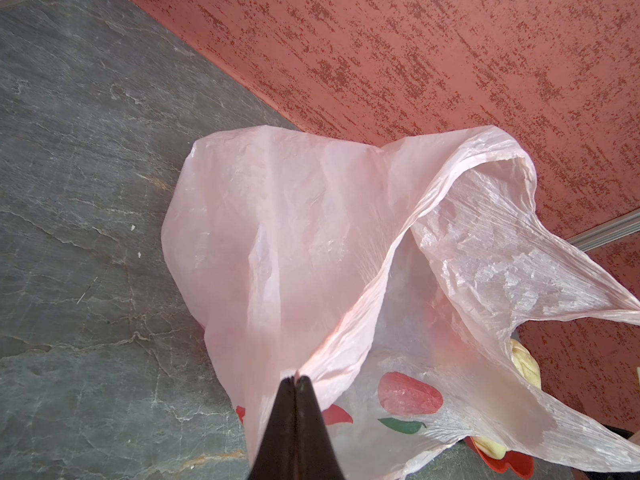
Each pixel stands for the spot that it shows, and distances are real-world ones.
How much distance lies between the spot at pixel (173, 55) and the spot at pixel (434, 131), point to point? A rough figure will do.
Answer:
~51 cm
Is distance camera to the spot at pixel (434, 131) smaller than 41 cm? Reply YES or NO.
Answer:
NO
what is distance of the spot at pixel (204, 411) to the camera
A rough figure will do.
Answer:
~23 cm
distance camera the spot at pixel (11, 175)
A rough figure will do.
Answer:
~21 cm
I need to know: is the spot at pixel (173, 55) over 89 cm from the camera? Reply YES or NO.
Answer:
NO
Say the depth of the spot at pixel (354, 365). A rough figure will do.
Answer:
~12 cm
